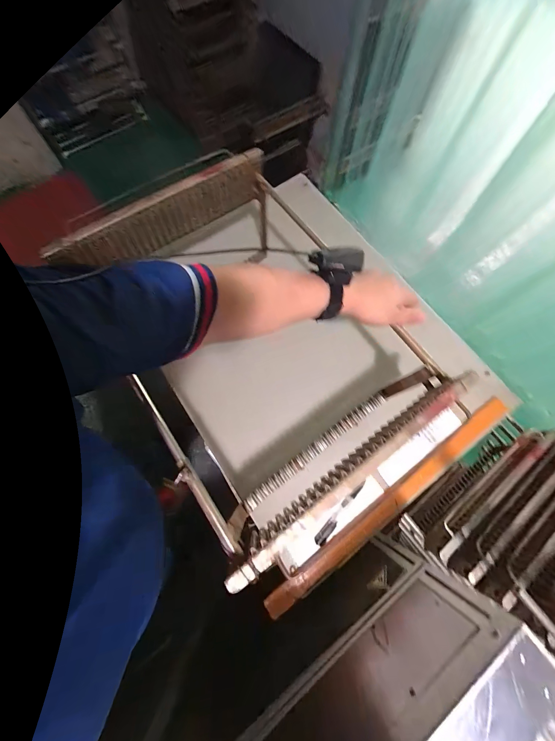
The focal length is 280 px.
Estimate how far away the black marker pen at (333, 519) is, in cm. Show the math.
Edge pixels: (363, 483), (316, 544)
Real size across the view ≈ 14.7 cm
Apparent size = √((363 - 316)² + (544 - 483)²) = 77 px
Depth = focal length × real size / apparent size = 280 × 14.7 / 77 = 53.5 cm
